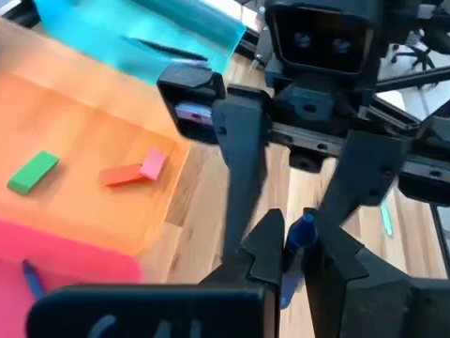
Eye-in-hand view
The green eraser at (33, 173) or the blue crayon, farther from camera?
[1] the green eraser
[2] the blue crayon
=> [1]
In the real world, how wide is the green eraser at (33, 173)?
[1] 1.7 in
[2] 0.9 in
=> [2]
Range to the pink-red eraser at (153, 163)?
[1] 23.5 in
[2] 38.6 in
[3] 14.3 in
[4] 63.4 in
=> [3]
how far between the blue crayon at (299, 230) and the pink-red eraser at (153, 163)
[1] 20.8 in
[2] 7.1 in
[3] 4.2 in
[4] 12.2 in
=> [4]
